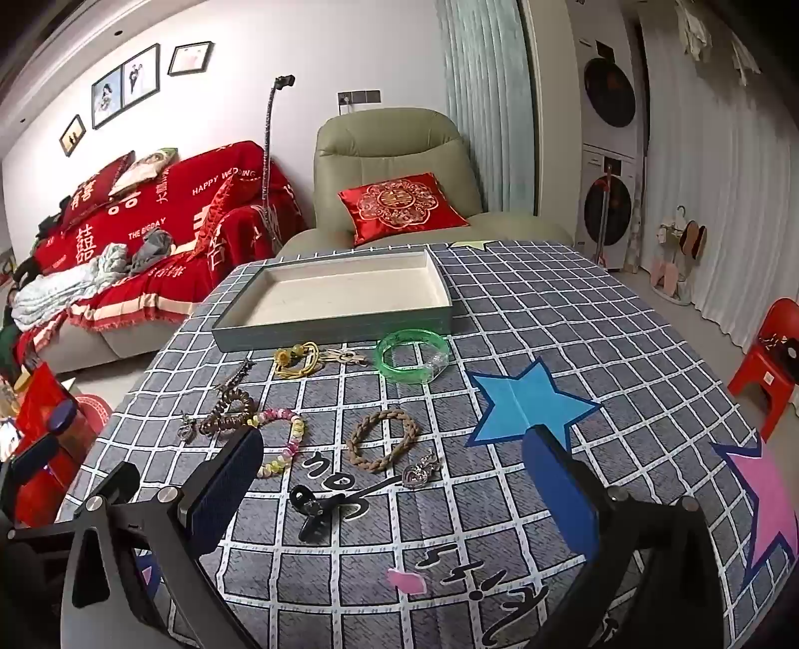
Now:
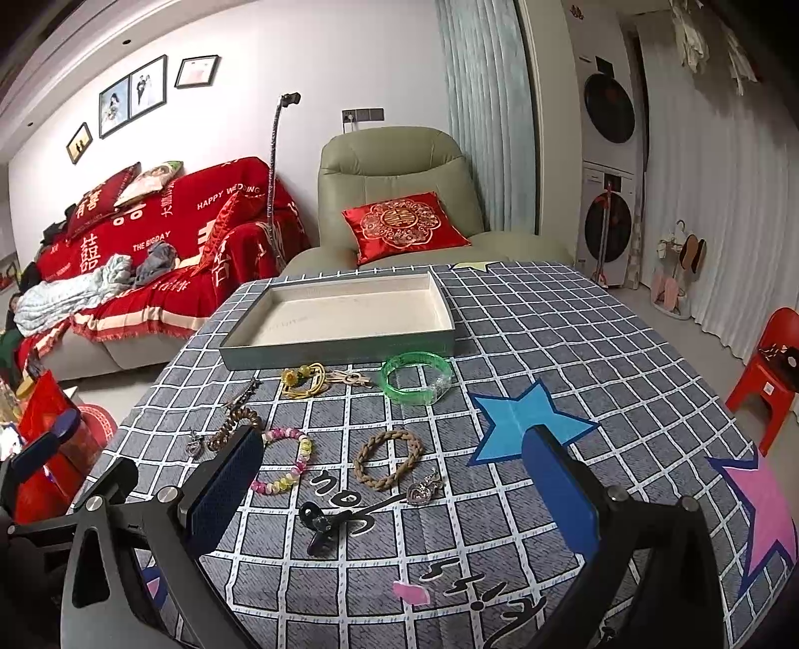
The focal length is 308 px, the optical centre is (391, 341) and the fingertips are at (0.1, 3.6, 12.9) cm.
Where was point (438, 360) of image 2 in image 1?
[435, 338]
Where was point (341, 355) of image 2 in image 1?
[335, 333]
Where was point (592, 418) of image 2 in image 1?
[594, 399]
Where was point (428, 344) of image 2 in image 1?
[425, 322]
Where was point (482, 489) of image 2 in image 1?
[480, 472]
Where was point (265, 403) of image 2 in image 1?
[258, 383]
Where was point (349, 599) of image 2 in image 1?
[342, 588]
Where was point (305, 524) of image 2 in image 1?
[297, 509]
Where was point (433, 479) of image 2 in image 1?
[430, 461]
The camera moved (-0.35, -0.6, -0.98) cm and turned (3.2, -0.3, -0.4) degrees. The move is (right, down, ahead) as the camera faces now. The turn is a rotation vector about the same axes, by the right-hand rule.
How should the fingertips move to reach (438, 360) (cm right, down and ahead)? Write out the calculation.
Match in image 1: (435, 338)
Lens distortion: small
Without the rotation = (435, 338) rotated by (-3.2, 0.3, 0.4) degrees = (437, 356)
Shift in y = 356 - 360 = -4 px, too small to triangulate
Estimated depth ≈ 33.2 cm
Right of the camera = (x - centre x) × depth / focal length = (438 - 391) × 33.2 / 308 = 5.1 cm
Down from the camera = (y - centre y) × depth / focal length = (360 - 341) × 33.2 / 308 = 2.0 cm
From the fingertips = (right, down, depth) - fingertips = (5.1, 2.0, 33.2) - (0.1, 3.6, 12.9) = (5.0, -1.6, 20.3) cm
Between the fingers? no
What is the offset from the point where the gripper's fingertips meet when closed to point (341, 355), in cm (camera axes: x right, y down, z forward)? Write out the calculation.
Match in image 1: (335, 333)
Lens distortion: small
Without the rotation = (335, 333) rotated by (-3.2, 0.3, 0.4) degrees = (337, 350)
Shift in y = 350 - 355 = -5 px, too small to triangulate
Estimated depth ≈ 35.0 cm
Right of the camera = (x - centre x) × depth / focal length = (341 - 391) × 35.0 / 308 = -5.7 cm
Down from the camera = (y - centre y) × depth / focal length = (355 - 341) × 35.0 / 308 = 1.6 cm
From the fingertips = (right, down, depth) - fingertips = (-5.7, 1.6, 35.0) - (0.1, 3.6, 12.9) = (-5.8, -2.0, 22.1) cm
Between the fingers? no
